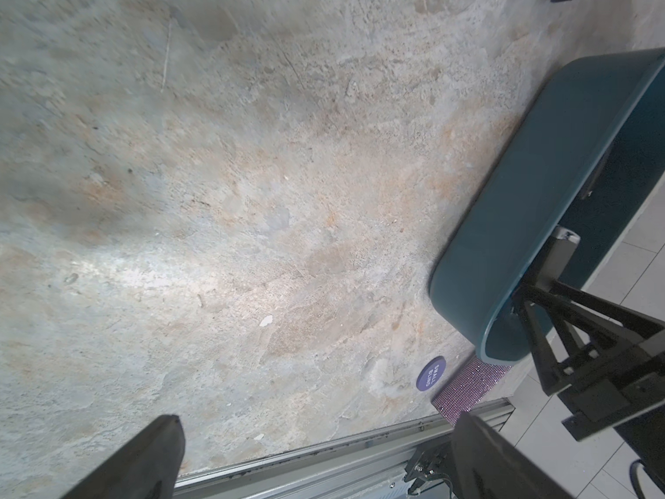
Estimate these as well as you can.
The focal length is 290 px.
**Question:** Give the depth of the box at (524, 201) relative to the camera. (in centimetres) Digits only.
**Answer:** 21.9

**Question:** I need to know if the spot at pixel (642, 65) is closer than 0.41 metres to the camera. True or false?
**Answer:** True

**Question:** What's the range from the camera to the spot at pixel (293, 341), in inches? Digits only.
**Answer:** 8.1

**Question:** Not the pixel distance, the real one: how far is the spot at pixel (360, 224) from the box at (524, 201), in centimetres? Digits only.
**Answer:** 12.3

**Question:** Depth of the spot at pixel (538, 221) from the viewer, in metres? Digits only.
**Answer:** 0.208

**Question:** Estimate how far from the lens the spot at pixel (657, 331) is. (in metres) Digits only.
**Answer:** 0.222

